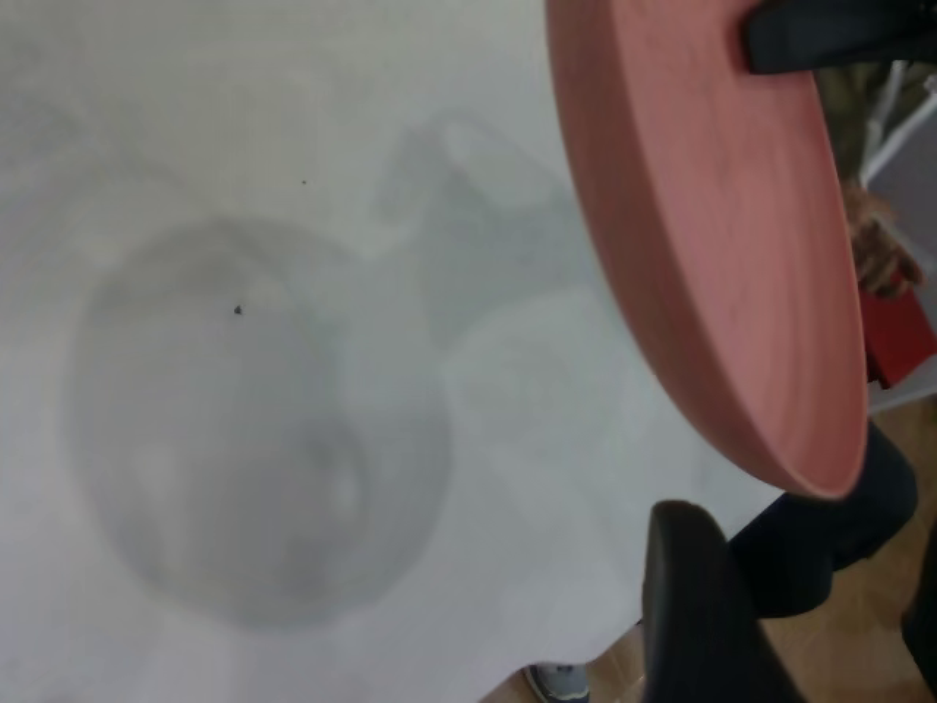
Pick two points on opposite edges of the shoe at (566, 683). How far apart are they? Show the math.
Physical size ~ 10.5 cm
Edge pixels: (529, 683), (587, 683)
Size in pixels = 587 - 529 = 58 px
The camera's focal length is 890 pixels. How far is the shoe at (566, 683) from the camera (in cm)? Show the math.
Distance = focal length * physical size / size in pixels = 890 * 10.5 / 58 = 161.1 cm
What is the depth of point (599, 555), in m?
0.565
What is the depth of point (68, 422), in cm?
39.7
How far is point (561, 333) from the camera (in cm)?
61.3
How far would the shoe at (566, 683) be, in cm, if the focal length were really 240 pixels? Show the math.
Distance = focal length * physical size / size in pixels = 240 * 10.5 / 58 = 43.4 cm
